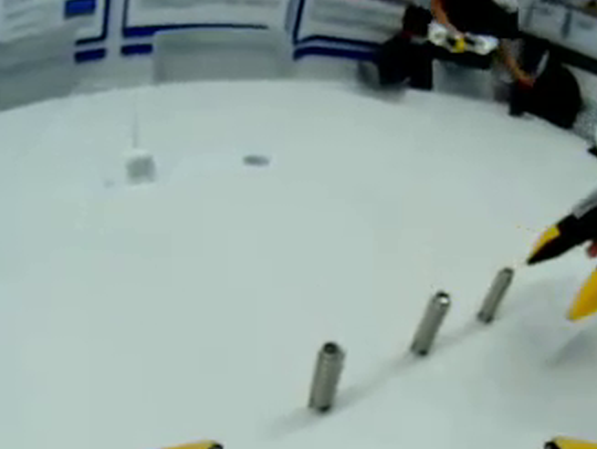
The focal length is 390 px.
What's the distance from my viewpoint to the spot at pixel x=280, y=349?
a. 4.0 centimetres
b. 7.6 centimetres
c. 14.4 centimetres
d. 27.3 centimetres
d.
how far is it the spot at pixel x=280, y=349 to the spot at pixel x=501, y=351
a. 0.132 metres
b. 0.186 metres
b.
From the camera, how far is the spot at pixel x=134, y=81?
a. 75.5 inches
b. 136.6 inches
a.
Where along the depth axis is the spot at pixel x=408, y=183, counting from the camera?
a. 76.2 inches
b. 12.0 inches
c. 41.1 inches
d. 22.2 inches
d.
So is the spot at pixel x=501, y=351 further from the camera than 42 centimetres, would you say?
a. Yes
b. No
b.
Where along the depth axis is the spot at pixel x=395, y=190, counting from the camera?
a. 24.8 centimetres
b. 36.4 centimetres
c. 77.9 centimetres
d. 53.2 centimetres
d.
